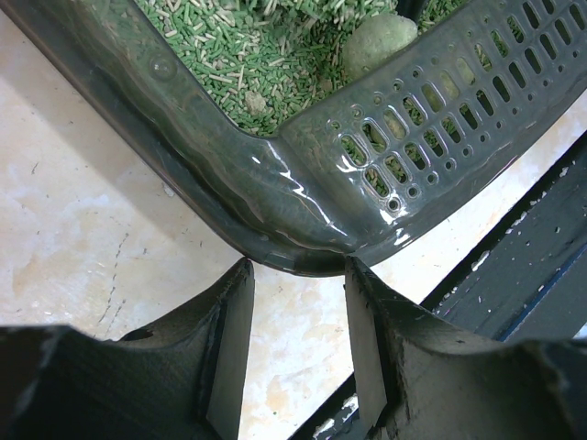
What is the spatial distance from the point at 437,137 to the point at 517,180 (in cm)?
14.8

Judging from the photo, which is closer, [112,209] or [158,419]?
[158,419]

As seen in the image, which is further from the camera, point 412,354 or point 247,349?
point 247,349

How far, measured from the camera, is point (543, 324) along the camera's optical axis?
271 millimetres

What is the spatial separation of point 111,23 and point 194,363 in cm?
9.3

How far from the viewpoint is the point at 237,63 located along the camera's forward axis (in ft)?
0.524

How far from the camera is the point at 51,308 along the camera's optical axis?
17.8cm

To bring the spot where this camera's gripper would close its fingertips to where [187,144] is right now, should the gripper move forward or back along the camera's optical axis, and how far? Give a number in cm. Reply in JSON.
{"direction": "back", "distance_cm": 3.7}

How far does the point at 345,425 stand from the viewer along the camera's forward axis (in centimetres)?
23.8

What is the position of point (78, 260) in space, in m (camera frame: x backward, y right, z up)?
(-0.179, -0.111, -0.020)

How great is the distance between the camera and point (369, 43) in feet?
0.521

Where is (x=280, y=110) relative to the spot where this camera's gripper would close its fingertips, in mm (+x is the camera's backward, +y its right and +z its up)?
(-26, -10, 73)

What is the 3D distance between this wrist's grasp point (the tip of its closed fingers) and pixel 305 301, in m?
0.075

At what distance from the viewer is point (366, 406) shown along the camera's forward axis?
10.3cm

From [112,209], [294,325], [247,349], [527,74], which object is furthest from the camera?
[294,325]

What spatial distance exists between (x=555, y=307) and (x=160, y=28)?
31.7cm

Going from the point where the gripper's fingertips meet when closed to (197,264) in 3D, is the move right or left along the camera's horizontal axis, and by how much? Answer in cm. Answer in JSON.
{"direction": "left", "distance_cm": 5.6}

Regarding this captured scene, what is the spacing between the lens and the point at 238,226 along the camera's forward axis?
0.133m

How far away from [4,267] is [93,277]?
1.52 inches

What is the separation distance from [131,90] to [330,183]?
7.1 cm

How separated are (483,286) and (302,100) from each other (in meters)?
0.184

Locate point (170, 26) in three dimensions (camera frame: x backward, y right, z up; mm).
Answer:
(-139, -50, 76)

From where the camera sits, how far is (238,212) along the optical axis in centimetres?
12.7

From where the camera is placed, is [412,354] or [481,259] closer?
[412,354]

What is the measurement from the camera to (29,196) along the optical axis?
0.169 meters

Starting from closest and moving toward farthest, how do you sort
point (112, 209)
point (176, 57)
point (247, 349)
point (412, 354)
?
point (412, 354) → point (176, 57) → point (247, 349) → point (112, 209)

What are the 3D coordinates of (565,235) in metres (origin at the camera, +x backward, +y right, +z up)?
(-0.268, 0.203, -0.011)
